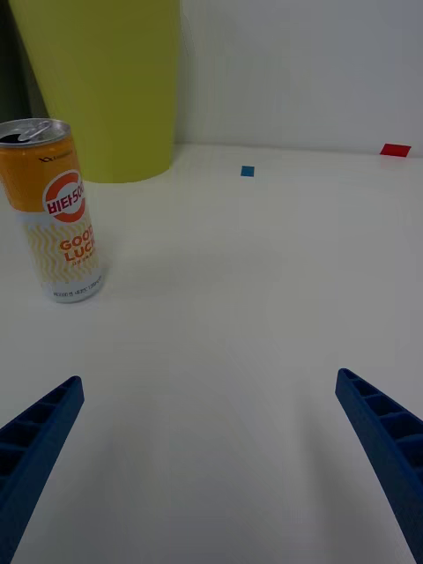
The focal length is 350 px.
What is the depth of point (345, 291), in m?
0.309
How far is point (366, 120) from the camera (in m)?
0.550
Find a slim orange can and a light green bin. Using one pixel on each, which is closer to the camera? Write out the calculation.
Slim orange can: pixel (55, 212), depth ≈ 23.3 cm
Light green bin: pixel (103, 84), depth ≈ 38.2 cm
Comparison: 23.3 < 38.2
Answer: slim orange can
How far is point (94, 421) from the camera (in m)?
0.209
